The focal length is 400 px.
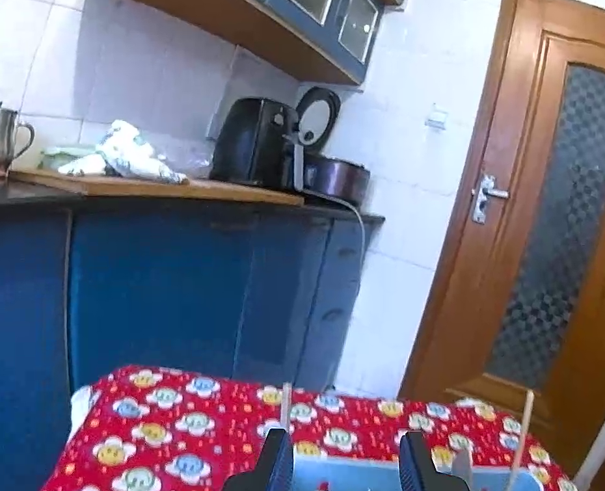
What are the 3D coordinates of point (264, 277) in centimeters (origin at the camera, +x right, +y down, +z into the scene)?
(-9.6, 7.9, 100.9)

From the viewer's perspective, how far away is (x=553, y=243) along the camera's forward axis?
4.099 ft

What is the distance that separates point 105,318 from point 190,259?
0.685 feet

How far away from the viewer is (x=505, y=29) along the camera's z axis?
1288 millimetres

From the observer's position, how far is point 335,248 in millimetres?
1319

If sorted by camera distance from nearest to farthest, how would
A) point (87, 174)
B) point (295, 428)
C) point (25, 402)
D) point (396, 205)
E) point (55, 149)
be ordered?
point (295, 428)
point (25, 402)
point (87, 174)
point (55, 149)
point (396, 205)

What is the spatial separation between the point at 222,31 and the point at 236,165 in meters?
0.49

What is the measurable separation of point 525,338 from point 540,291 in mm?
190

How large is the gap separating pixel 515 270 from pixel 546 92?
27.71 inches

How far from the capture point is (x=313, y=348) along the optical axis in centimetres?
139.1

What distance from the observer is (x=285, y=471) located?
9.7 cm

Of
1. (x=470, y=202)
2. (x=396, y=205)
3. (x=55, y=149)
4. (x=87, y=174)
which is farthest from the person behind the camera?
(x=396, y=205)

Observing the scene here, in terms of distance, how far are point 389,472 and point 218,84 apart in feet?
4.52

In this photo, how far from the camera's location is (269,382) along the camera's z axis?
117.2cm

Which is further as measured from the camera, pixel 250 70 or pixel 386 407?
pixel 250 70

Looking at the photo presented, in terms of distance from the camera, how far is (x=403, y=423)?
0.45 metres

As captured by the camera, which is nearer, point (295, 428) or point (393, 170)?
point (295, 428)

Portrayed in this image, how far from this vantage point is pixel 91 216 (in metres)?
0.54

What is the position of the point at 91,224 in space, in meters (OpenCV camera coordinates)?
(-0.313, -0.046, 0.543)

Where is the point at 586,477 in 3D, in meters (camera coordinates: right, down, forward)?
(1.148, 0.879, 1.117)

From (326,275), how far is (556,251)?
83.7 centimetres

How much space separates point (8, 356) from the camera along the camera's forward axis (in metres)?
0.44
